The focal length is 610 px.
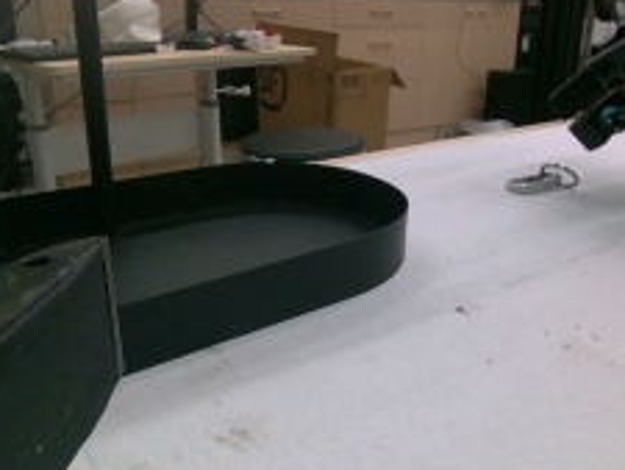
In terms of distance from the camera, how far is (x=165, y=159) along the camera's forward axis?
2.152 m

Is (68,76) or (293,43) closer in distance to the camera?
(68,76)

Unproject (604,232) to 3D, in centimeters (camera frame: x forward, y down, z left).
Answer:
(38.0, -0.2, -18.7)

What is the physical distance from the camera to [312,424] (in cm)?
21.1

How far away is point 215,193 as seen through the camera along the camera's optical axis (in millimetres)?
405

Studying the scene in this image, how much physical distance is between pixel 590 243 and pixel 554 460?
206mm

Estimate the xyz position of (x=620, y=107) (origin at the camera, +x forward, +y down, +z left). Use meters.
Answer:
(0.413, -0.089, -0.216)

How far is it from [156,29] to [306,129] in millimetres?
588

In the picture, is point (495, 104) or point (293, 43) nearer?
point (293, 43)

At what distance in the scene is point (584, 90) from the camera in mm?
461

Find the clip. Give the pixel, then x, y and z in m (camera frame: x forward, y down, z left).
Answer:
(543, 179), at (0.483, -0.045, -0.187)

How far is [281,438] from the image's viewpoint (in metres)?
0.205

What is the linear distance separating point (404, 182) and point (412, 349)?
252 mm

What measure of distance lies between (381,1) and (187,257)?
286.2 cm

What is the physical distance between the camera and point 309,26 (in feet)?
9.071

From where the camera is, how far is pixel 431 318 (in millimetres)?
280

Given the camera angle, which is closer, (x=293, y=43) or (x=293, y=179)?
(x=293, y=179)

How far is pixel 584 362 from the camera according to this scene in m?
0.243
